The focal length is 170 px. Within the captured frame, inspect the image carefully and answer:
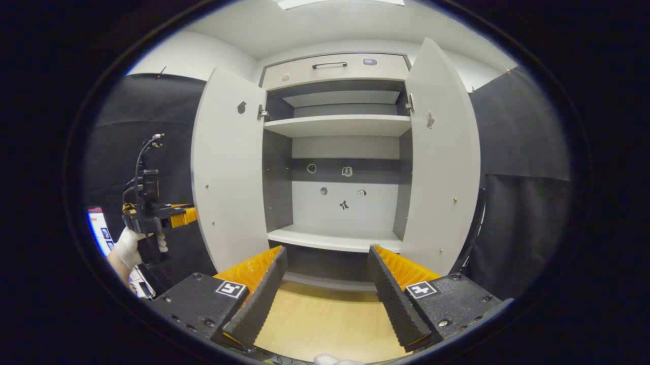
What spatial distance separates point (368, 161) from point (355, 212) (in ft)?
0.680

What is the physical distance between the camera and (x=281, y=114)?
45.1 cm

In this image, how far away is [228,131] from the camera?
0.873 feet

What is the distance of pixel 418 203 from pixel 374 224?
311 millimetres

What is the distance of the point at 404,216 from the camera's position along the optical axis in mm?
390

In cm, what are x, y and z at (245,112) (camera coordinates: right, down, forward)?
(-18.4, -19.1, 30.0)

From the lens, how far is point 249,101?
30.5 cm

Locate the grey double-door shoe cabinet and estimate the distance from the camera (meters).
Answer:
(337,127), 0.397 meters

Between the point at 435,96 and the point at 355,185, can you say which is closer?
the point at 435,96

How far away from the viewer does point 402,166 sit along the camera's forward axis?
0.434 m

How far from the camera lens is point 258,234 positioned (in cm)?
38.8

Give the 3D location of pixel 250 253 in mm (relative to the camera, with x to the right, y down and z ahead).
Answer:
(-194, 196, 350)

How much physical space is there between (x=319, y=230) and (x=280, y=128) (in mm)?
391

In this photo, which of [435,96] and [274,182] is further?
[274,182]

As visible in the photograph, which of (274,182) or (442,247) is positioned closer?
(442,247)

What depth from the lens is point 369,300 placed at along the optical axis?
39.2cm

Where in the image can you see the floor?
(325, 324)

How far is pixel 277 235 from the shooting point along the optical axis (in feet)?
1.376

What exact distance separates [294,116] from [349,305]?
757 millimetres
